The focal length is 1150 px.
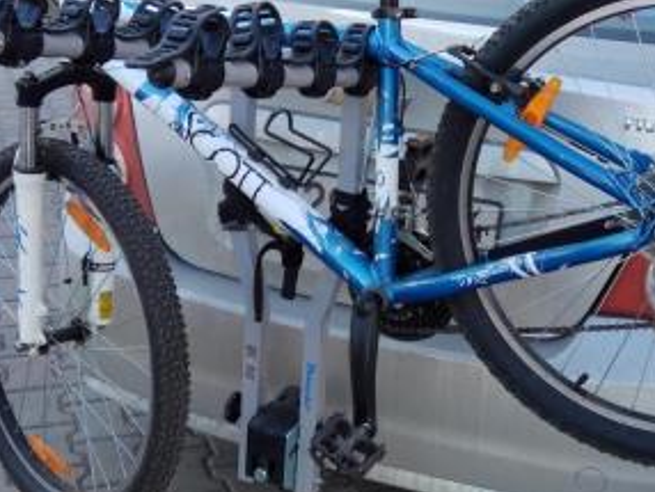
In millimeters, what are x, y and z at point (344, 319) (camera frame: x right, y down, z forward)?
(37, 153, 2442)

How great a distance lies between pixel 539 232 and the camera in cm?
226

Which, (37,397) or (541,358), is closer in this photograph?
(541,358)

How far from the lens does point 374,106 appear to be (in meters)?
2.29

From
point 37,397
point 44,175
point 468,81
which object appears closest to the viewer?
point 468,81

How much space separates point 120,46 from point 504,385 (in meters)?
0.97

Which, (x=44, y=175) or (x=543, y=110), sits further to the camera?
(x=44, y=175)

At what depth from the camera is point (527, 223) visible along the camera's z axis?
2.28 m

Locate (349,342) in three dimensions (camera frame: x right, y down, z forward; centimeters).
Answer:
(5, 19, 237)

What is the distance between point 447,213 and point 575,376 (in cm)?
41

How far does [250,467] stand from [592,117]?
1.01m

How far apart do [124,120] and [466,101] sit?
100cm

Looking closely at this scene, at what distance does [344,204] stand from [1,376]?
1146 mm

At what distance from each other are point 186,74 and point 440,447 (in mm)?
948

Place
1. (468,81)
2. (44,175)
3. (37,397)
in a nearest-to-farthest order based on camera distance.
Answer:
(468,81), (44,175), (37,397)

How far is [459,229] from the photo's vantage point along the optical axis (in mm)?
2177

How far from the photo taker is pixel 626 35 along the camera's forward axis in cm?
236

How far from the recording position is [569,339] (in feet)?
7.48

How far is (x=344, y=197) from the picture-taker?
2.35 meters

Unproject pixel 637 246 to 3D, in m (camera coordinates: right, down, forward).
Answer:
(0.56, 0.00, 2.06)

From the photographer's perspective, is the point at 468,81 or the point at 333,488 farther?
the point at 333,488

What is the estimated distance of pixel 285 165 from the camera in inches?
101

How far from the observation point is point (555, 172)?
2.24 meters
